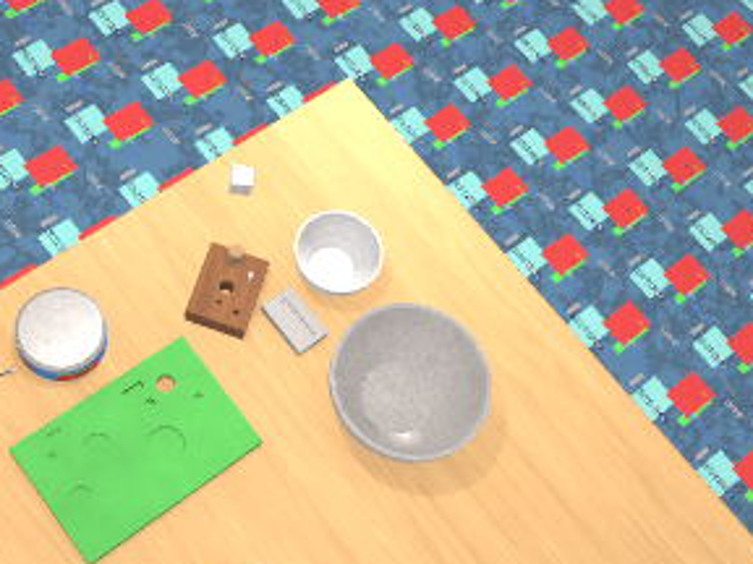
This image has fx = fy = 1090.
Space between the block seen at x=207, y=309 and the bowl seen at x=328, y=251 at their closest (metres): 0.025 meters
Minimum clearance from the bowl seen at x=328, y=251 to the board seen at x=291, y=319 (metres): 0.015 meters
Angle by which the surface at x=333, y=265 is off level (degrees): 1°
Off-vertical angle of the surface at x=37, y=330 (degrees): 90°
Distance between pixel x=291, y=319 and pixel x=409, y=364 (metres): 0.126 meters
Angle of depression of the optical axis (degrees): 63°
